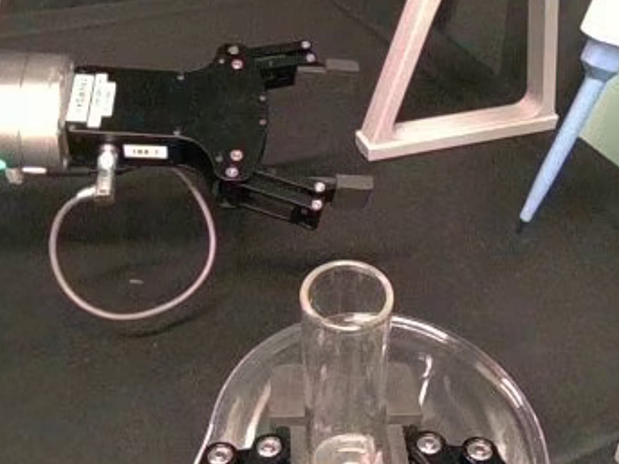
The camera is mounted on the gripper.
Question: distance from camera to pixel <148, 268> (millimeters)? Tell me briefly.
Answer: About 420 mm from the camera.

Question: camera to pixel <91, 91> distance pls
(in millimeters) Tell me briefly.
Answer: 338 mm, roughly.

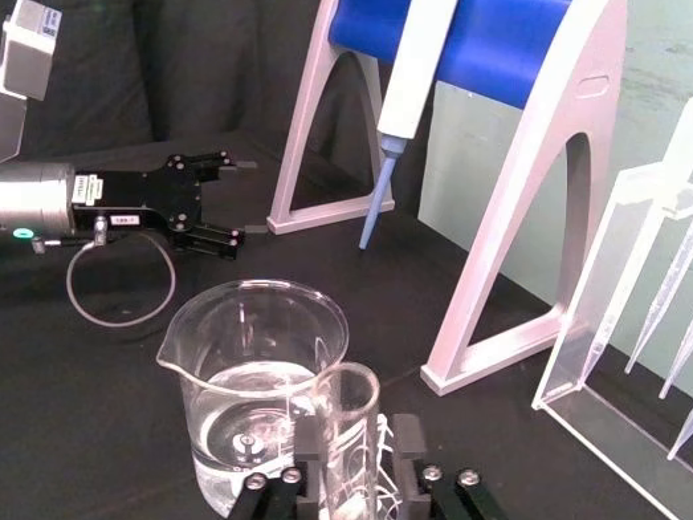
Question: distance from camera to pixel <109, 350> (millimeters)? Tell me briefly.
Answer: About 413 mm from the camera.

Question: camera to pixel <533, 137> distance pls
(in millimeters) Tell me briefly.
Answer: 318 mm, roughly.

